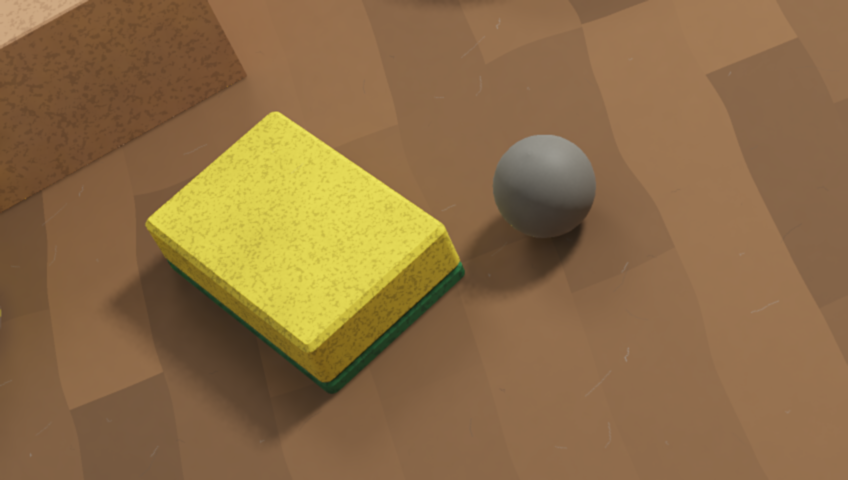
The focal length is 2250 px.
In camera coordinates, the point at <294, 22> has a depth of ninety-one centimetres.
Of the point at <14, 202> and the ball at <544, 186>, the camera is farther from the point at <14, 202>.
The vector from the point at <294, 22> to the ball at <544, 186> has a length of eighteen centimetres.
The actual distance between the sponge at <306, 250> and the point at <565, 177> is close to nine centimetres.
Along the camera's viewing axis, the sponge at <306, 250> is seventy-nine centimetres out.
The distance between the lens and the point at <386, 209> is seventy-nine centimetres.
